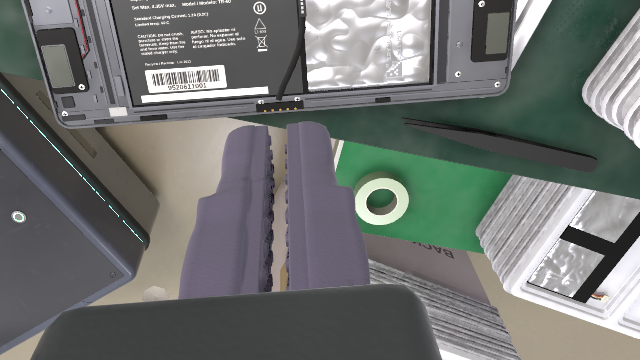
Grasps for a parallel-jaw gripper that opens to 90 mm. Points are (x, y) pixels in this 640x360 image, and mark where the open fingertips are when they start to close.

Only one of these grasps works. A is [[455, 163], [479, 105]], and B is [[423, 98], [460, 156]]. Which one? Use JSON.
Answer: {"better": "A", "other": "slips"}

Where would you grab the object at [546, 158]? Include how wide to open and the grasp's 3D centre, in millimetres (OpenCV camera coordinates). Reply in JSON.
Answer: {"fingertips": [[449, 164], [490, 103]], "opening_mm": 43, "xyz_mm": [87, -26, 354]}

